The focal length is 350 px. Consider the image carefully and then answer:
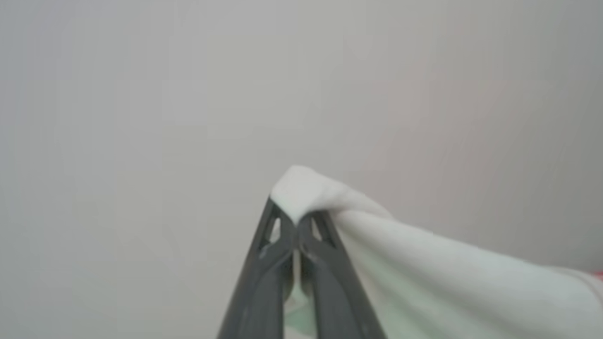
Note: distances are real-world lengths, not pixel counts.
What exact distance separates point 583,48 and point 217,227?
48.1 cm

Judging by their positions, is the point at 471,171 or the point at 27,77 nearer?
the point at 27,77

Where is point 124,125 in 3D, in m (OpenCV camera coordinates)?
(-0.190, -0.047, 0.365)

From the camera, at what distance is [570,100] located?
1.355 ft

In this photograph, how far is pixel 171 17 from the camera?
33.7cm

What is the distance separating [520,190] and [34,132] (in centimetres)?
59.1

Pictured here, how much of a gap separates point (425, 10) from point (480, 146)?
179mm

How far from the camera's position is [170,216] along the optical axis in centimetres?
41.0

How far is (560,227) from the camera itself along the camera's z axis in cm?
50.3

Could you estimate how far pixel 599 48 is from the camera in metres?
0.390

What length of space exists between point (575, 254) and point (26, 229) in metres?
0.752

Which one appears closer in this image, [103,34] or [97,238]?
[103,34]

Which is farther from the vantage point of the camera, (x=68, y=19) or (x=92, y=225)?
(x=92, y=225)

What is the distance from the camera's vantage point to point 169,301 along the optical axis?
46.4cm

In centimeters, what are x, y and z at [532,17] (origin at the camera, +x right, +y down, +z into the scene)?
(25.8, -16.9, 37.2)

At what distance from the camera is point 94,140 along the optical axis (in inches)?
14.47

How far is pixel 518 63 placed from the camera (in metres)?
0.386

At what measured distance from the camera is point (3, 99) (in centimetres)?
34.9

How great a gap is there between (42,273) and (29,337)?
0.118m

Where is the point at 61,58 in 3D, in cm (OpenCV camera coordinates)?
(-24.8, -11.4, 34.0)

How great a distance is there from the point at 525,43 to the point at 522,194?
20.0 cm
